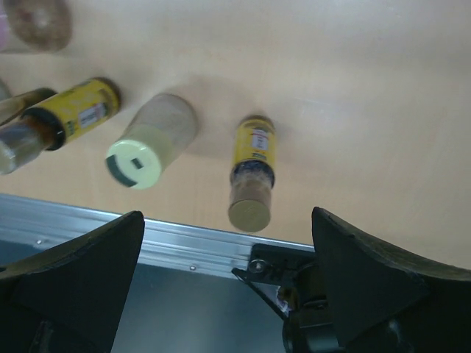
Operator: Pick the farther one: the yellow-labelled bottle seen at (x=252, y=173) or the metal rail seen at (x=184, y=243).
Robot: metal rail
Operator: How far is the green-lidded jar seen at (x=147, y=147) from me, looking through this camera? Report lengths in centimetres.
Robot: 22.7
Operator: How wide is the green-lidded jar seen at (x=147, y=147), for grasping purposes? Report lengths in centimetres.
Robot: 4.9
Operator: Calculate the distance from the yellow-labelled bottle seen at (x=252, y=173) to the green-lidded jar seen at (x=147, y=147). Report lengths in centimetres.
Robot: 8.4
